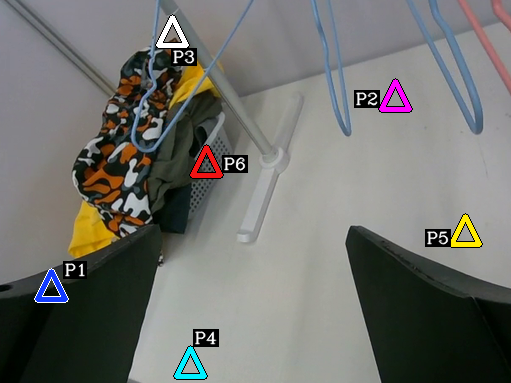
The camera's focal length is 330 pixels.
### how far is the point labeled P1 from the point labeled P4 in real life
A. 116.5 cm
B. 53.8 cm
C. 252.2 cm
B. 53.8 cm

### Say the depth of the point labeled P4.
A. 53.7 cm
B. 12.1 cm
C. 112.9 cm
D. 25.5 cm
A. 53.7 cm

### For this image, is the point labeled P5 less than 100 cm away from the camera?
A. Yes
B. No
A. Yes

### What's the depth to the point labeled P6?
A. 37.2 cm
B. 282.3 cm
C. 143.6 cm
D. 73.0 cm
D. 73.0 cm

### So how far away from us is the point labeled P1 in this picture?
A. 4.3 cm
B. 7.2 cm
B. 7.2 cm

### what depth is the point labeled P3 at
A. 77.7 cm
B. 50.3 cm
A. 77.7 cm

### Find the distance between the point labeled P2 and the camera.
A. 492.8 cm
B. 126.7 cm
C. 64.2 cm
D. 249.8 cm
C. 64.2 cm

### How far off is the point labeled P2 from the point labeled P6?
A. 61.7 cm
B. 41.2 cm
B. 41.2 cm

